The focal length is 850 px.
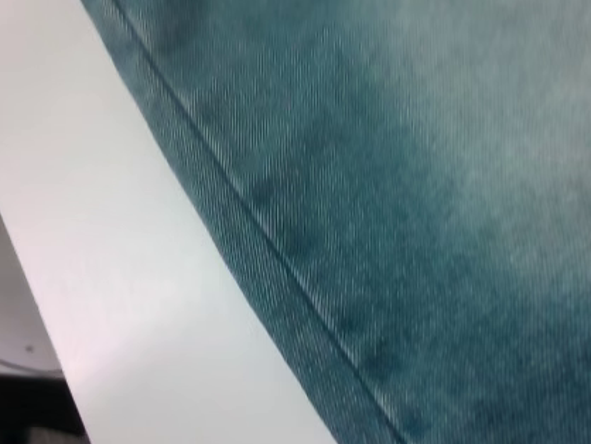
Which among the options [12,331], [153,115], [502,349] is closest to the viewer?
[502,349]

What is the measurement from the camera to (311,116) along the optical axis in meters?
0.26

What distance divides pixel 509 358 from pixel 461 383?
0.047ft

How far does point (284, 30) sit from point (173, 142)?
0.175 feet

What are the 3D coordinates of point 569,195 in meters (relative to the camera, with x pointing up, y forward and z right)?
(0.007, 0.215, 0.070)

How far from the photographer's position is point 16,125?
1.134 feet

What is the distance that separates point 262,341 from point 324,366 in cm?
2.6

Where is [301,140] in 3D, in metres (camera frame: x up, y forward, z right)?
(0.025, 0.263, 0.002)

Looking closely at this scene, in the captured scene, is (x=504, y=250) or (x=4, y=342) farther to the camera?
(x=4, y=342)

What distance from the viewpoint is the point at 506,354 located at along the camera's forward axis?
215 millimetres

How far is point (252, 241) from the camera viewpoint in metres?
0.27

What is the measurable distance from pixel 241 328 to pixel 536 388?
0.10 m

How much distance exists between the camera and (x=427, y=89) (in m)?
0.24

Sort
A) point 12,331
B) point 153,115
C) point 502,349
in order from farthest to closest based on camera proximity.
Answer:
point 12,331
point 153,115
point 502,349

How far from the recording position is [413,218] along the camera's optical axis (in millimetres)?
238

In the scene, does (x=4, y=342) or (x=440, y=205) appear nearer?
(x=440, y=205)

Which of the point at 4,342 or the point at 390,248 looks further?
the point at 4,342

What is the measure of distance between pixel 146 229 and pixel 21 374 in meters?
0.66

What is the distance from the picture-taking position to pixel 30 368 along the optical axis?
0.89 meters

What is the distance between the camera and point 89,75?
327 mm

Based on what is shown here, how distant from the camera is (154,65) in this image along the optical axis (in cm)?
30.1

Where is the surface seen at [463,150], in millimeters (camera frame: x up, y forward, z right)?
(20, 234, 46)
